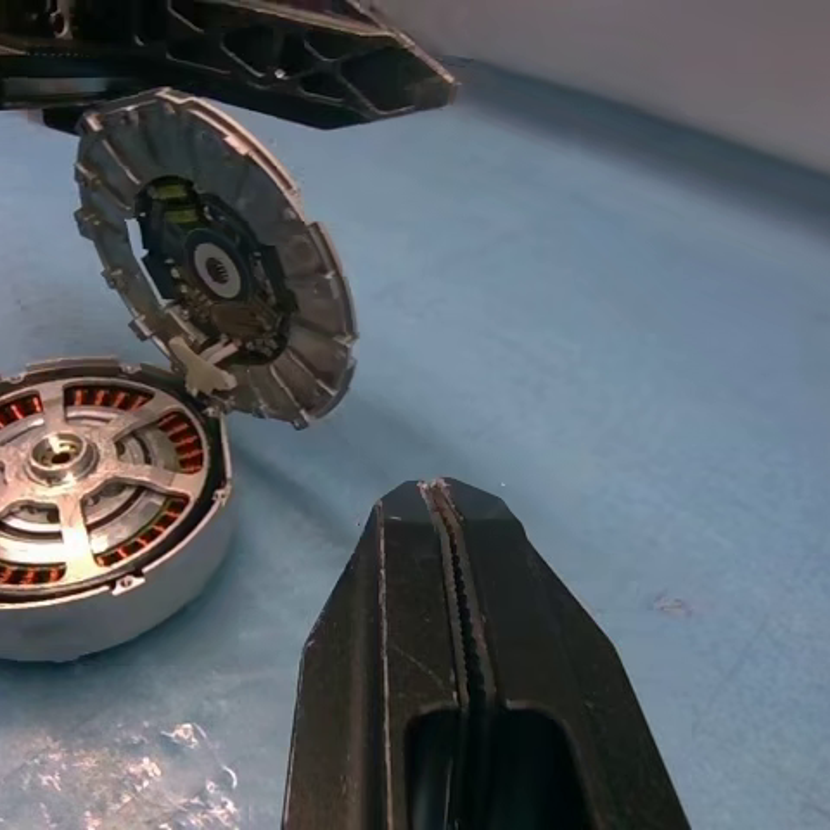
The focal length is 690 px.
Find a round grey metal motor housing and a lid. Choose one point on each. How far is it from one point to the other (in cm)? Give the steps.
Round grey metal motor housing: at (51, 510), depth ≈ 17.8 cm
Lid: at (218, 267), depth ≈ 17.8 cm
Offset across the image ≈ 7.7 cm
Depth offset = 17.8 − 17.8 = 0.0 cm
Straight-line distance = √(offset across the image² + depth offset²) = √(7.7² + 0.0²) = 7.7 cm
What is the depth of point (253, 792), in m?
0.159
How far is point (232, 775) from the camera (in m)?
0.161
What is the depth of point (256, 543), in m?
0.209
